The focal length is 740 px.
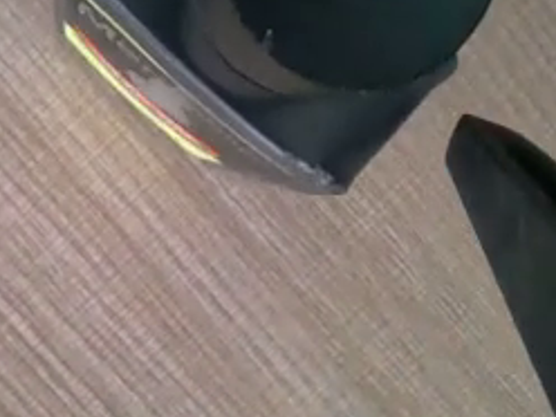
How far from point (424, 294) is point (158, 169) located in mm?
87

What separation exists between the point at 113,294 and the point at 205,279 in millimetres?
27

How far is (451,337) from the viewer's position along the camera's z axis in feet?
0.772

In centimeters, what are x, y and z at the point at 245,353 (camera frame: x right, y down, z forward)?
(-1.0, 4.2, 21.7)

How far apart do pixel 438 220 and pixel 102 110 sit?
10.3 centimetres

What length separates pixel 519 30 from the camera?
9.16 inches

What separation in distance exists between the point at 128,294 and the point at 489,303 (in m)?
0.107

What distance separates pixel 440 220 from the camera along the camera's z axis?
0.758 feet

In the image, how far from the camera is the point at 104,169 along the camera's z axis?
0.656 feet

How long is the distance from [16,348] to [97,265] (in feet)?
0.107

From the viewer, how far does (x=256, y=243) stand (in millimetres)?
215

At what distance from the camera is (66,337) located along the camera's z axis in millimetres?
201

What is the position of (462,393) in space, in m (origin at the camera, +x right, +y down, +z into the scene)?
(0.053, 0.055, 0.238)

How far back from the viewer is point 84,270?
20.1 cm

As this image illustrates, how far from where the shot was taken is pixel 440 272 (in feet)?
0.762

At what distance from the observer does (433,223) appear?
9.07 inches

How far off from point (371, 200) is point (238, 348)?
0.187 ft

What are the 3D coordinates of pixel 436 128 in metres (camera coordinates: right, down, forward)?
(0.044, -0.023, 0.228)
